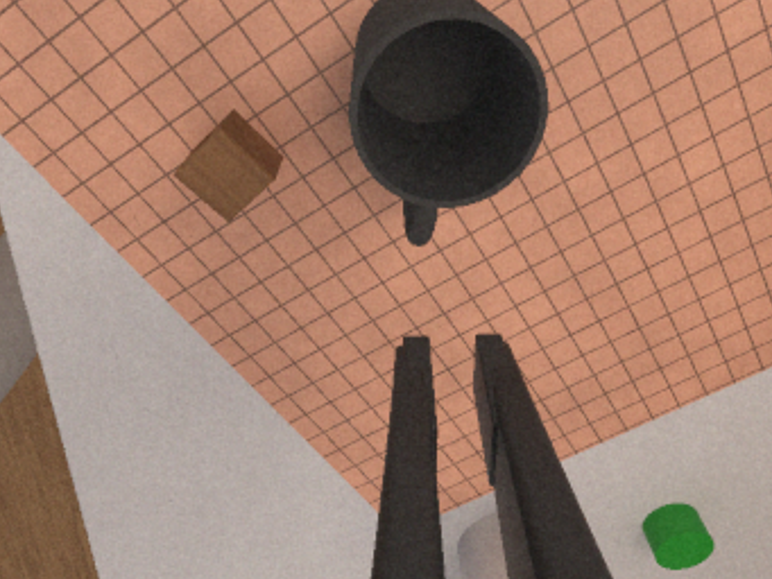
does the gripper need to shift right to line up with the cylinder at <678, 537>
Reply YES or NO.

YES.

Would you say the block at <229, 166> is left or right of the gripper?

Left.

How far ahead of your fingertips is the cylinder at <678, 537>, counting only the way the gripper faces?

About 200 mm.

What is the distance that the fingertips are from the mug at <442, 100>?

About 219 mm.

